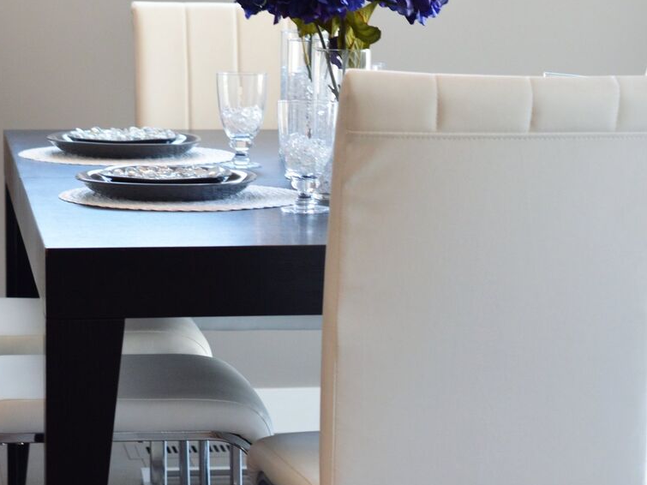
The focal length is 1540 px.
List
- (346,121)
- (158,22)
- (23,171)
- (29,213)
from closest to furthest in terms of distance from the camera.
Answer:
1. (346,121)
2. (29,213)
3. (23,171)
4. (158,22)

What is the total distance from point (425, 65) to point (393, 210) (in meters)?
2.38

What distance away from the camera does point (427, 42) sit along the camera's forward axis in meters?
4.08

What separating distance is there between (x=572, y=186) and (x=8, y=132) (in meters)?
1.92

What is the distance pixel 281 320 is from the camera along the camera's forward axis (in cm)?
359

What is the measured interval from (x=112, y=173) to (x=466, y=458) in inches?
34.6

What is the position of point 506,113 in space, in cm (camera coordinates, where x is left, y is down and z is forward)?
(-21, -15, 175)

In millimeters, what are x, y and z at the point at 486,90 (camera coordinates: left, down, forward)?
(-185, -173, 1742)

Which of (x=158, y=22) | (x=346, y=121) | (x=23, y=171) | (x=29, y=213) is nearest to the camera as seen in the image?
(x=346, y=121)

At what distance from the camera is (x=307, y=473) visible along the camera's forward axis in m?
1.99

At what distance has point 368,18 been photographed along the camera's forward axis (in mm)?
2375

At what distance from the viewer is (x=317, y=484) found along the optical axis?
6.40 feet

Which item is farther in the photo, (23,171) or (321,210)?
(23,171)

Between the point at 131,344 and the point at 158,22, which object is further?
the point at 158,22

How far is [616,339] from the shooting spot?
1.88m

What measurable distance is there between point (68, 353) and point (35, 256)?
31 cm

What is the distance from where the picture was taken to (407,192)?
69.5 inches

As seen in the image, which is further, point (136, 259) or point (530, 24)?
point (530, 24)

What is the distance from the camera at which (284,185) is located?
2.57 m

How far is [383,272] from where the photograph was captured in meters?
1.80

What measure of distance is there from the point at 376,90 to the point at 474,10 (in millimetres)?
2417

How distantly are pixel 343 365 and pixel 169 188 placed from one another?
0.60 meters

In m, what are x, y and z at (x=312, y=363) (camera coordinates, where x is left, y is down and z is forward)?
(0.03, 0.33, 4.15)
